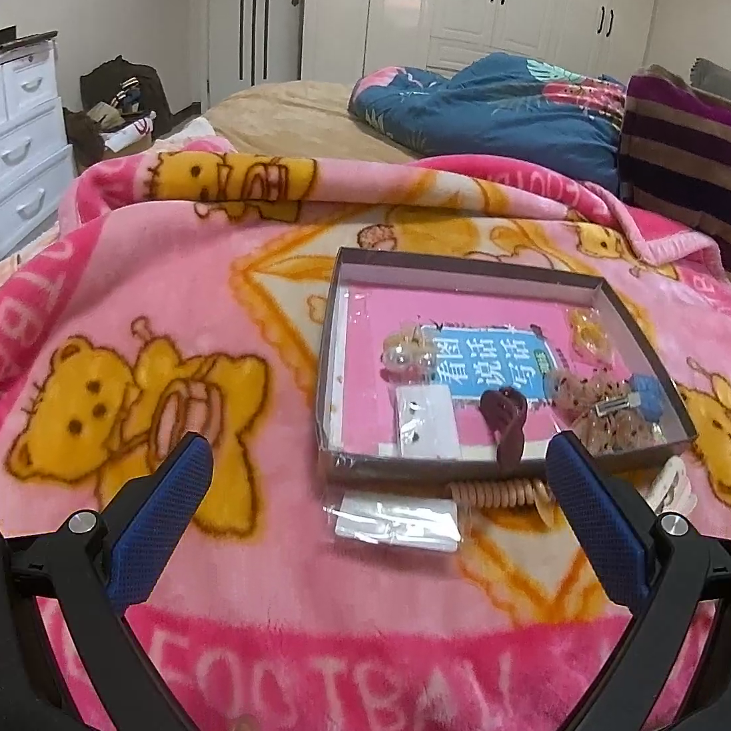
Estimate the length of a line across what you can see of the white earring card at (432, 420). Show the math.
Physical span ~ 4.2 cm
Opposite edges: (396, 424), (455, 419)
Span in pixels = sqrt((455 - 396)**2 + (424 - 419)**2) = 59 px
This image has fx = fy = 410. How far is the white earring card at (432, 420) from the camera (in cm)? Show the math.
Distance from the camera = focal length * physical span / span in pixels = 410 * 4.2 / 59 = 29.2 cm
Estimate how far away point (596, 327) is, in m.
0.381
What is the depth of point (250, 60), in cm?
259.1
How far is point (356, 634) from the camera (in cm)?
17.6
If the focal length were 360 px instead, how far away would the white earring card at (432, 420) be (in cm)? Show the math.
Distance from the camera = focal length * physical span / span in pixels = 360 * 4.2 / 59 = 25.6 cm
